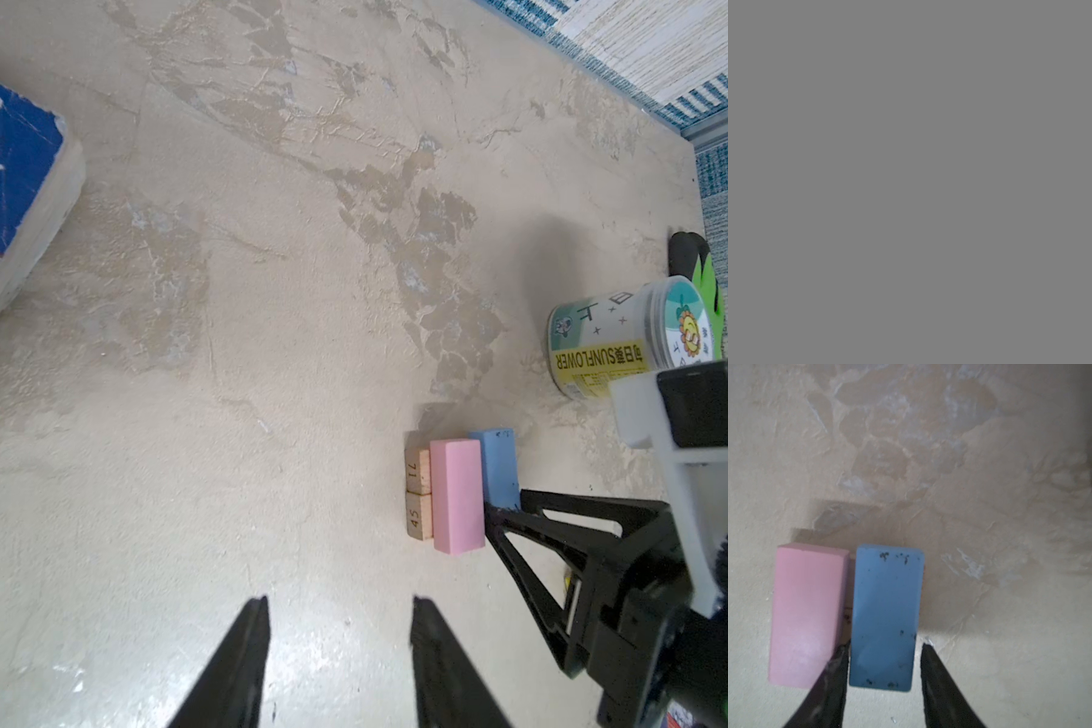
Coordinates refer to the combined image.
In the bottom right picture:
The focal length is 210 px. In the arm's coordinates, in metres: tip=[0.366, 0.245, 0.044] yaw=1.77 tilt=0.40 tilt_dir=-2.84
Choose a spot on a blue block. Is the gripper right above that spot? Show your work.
Blue block: at (885, 616)
Spot straight below the gripper: (883, 660)
Error right in the image: about 0.001 m
Error up in the image: about 0.022 m
Image right, in the arm's axes = (cos(yaw), sin(yaw)) = (cos(1.77), sin(1.77)) = (-0.198, 0.980)
Image up, in the arm's axes = (-sin(yaw), cos(yaw)) = (-0.980, -0.198)
Move = error right * image right + error up * image up = 0.001 * (-0.198, 0.980) + 0.022 * (-0.980, -0.198) = (-0.022, -0.003) m
New position = tip + move = (0.366, 0.245) + (-0.022, -0.003) = (0.344, 0.242) m
Distance to move = sqrt((-0.022)^2 + (-0.003)^2) = 0.022 m
Lined up (within 0.02 m)? 0.022 >= 0.02, so no
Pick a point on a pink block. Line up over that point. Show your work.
Pink block: at (805, 613)
Spot straight below the gripper: (883, 660)
Error right in the image: about -0.033 m
Error up in the image: about 0.022 m
Image right, in the arm's axes = (cos(yaw), sin(yaw)) = (cos(1.77), sin(1.77)) = (-0.198, 0.980)
Image up, in the arm's axes = (-sin(yaw), cos(yaw)) = (-0.980, -0.198)
Move = error right * image right + error up * image up = -0.033 * (-0.198, 0.980) + 0.022 * (-0.980, -0.198) = (-0.015, -0.037) m
New position = tip + move = (0.366, 0.245) + (-0.015, -0.037) = (0.351, 0.208) m
Distance to move = sqrt((-0.015)^2 + (-0.037)^2) = 0.040 m
Lined up before the move (within 0.02 m)? 0.040 >= 0.02, so no
